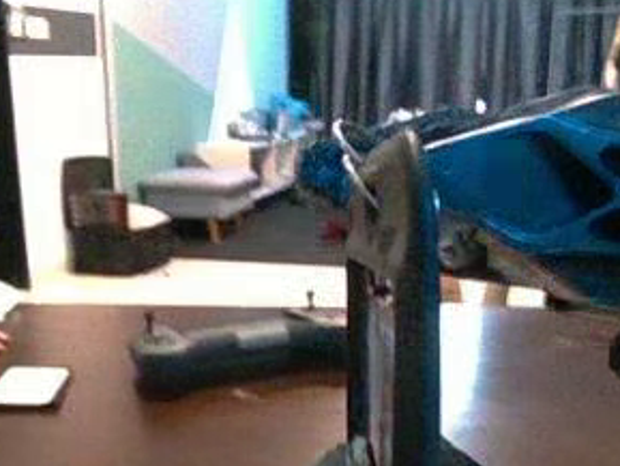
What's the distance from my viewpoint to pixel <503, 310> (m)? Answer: Roughly 0.924 m.
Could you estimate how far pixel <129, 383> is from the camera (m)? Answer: 0.720 m from the camera.
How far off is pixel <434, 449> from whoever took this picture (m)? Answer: Roughly 0.070 m.
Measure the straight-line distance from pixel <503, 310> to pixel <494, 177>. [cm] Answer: Roughly 84.9 cm in a straight line.
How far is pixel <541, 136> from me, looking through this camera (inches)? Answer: Estimated at 3.9 in.
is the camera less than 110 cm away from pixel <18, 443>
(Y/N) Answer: Y.
